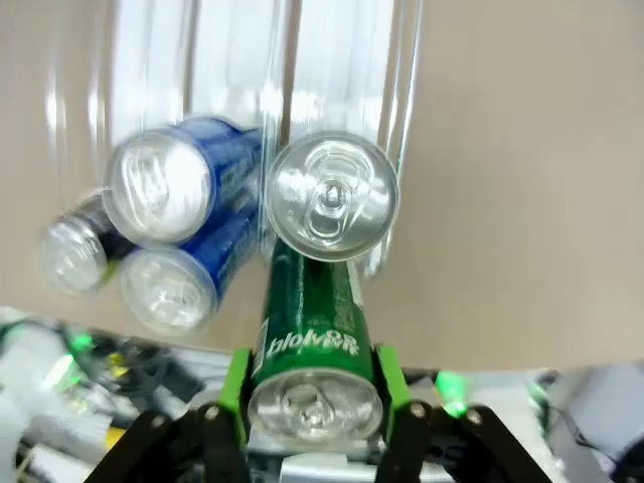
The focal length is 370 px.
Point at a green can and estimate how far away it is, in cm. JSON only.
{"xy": [316, 397], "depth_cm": 11.2}
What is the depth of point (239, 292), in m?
0.323
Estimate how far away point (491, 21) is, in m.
0.221
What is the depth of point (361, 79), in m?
0.240
